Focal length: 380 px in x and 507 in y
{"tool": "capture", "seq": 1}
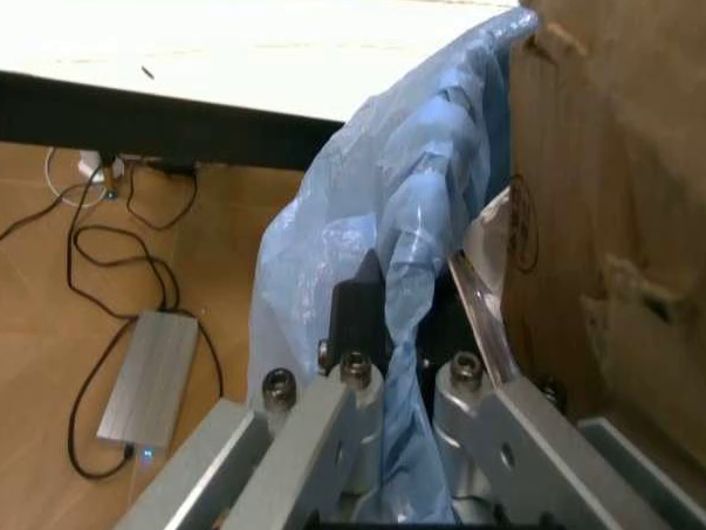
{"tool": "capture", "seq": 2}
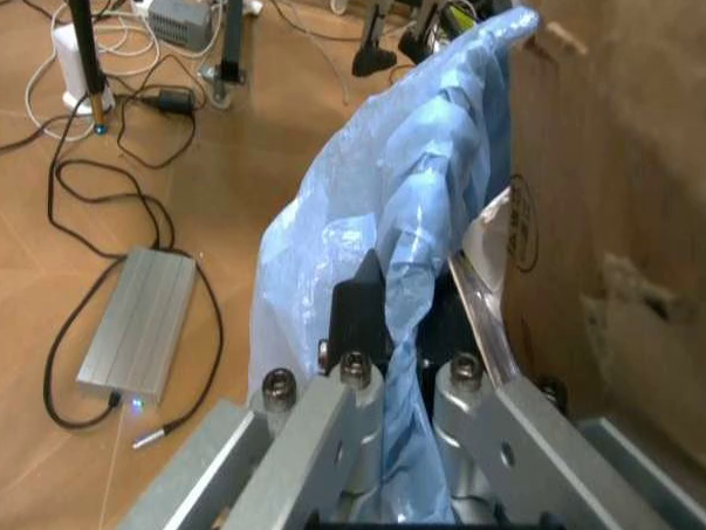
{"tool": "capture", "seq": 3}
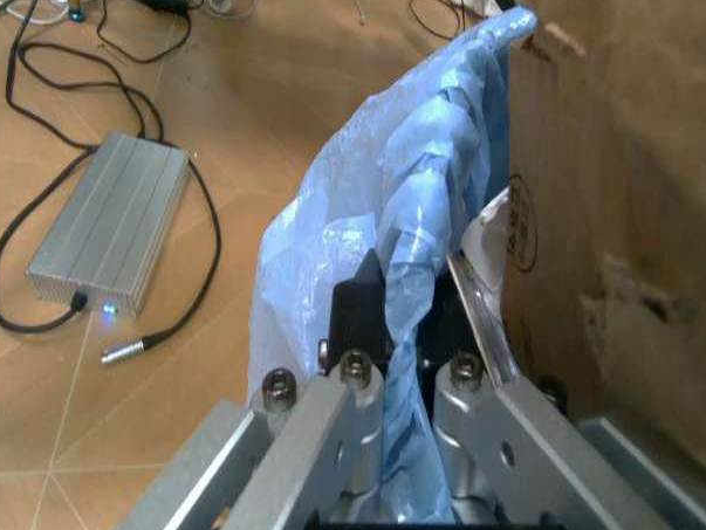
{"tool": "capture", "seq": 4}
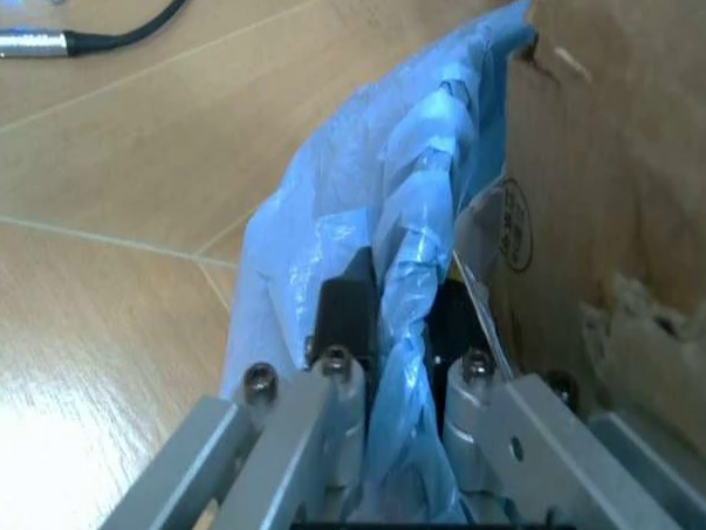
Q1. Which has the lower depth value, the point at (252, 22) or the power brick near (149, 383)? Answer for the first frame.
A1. the point at (252, 22)

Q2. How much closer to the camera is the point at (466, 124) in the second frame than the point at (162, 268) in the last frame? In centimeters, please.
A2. 17.4 cm

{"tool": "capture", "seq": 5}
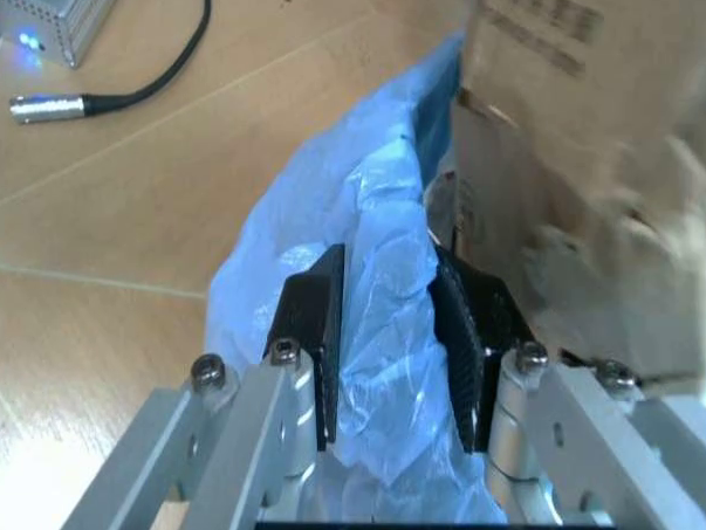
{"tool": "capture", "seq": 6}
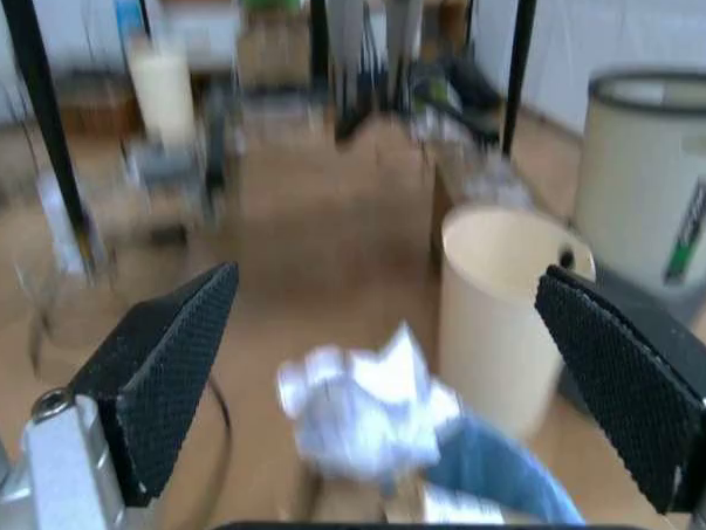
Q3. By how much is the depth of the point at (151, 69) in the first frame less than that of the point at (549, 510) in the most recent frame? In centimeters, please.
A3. 11.8 cm

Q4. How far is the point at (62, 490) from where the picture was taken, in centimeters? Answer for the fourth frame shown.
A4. 22.9 cm

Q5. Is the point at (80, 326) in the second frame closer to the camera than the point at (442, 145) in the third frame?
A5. no

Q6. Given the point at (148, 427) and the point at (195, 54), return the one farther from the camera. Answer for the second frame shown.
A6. the point at (195, 54)

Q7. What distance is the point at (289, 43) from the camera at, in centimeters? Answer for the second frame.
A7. 151.0 cm

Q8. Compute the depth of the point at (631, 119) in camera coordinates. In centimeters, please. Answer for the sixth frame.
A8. 49.6 cm

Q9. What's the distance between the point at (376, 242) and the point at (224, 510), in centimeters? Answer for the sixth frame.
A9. 69.0 cm

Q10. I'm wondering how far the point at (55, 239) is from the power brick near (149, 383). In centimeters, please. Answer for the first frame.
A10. 45.4 cm

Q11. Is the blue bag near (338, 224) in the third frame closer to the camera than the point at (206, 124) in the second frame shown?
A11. yes

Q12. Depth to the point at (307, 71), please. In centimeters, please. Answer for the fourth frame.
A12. 42.9 cm

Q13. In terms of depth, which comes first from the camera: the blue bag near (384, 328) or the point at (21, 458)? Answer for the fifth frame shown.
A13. the blue bag near (384, 328)

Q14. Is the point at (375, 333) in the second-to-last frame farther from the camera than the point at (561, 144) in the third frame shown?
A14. yes

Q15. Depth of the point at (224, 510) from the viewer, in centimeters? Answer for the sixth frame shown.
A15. 57.6 cm

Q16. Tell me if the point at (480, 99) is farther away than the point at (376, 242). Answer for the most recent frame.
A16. yes

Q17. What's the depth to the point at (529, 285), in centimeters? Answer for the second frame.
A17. 9.6 cm

